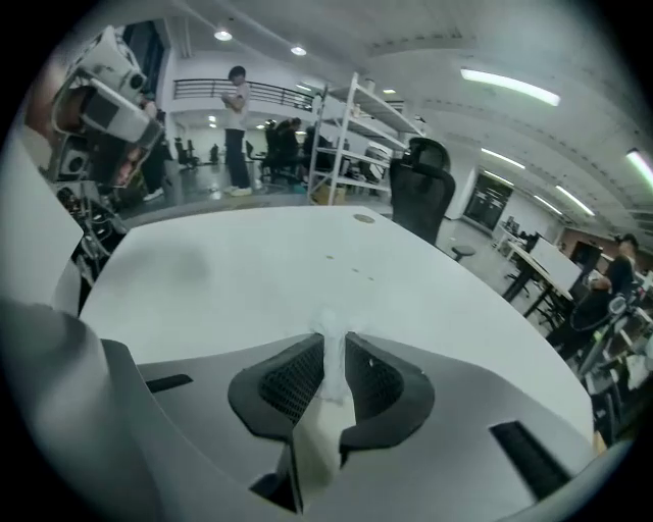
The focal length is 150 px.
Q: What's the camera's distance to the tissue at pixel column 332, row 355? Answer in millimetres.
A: It's about 112 millimetres away.
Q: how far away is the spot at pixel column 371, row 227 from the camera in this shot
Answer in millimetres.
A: Somewhere near 329 millimetres.
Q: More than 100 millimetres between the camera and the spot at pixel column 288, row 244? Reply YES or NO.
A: YES
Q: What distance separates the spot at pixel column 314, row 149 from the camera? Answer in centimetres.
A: Maybe 200.1 centimetres.
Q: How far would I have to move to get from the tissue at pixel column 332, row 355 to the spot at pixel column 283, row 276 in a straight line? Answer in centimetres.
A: It's about 9.4 centimetres.
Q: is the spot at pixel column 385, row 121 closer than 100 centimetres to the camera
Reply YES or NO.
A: NO
